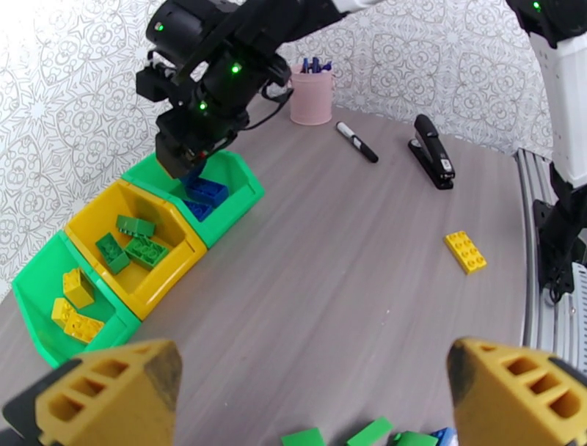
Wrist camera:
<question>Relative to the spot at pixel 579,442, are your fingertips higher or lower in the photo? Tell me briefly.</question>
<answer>In the photo, the fingertips appear higher than the spot at pixel 579,442.</answer>
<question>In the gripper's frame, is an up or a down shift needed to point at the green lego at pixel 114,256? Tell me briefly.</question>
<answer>You'd move down.</answer>
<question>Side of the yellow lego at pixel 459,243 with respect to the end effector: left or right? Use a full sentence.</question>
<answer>Aligning the TCP with the yellow lego at pixel 459,243 requires a shift to the right.</answer>
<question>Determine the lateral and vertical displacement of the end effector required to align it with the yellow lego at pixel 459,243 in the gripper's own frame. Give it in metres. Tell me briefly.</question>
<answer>You'd move 0.20 m right and 0.12 m down.</answer>
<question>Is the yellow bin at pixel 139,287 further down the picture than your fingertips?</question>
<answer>No.</answer>
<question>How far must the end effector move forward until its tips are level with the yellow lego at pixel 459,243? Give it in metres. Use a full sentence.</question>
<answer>Along where the gripper points, the separation between its tips and the yellow lego at pixel 459,243 is 0.25 m.</answer>
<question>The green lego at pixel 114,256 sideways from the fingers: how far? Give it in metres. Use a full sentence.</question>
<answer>The TCP must translate sideways to align with the green lego at pixel 114,256, by 0.26 m left.</answer>
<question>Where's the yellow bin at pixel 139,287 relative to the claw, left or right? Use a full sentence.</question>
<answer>Relative to the end effector, the yellow bin at pixel 139,287 falls on the left.</answer>
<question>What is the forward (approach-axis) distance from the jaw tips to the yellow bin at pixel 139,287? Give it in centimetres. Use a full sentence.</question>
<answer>The forward offset of the yellow bin at pixel 139,287 from the gripper's fingertips along the gripper's pointing direction is 16 cm.</answer>
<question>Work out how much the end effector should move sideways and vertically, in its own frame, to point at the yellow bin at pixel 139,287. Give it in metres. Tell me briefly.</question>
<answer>It's 0.18 m left and 0.12 m down.</answer>
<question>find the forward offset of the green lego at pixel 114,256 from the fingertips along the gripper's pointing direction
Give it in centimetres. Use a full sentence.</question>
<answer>Moving straight along its axis, the tool tip reaches the level of the green lego at pixel 114,256 after 22 cm.</answer>
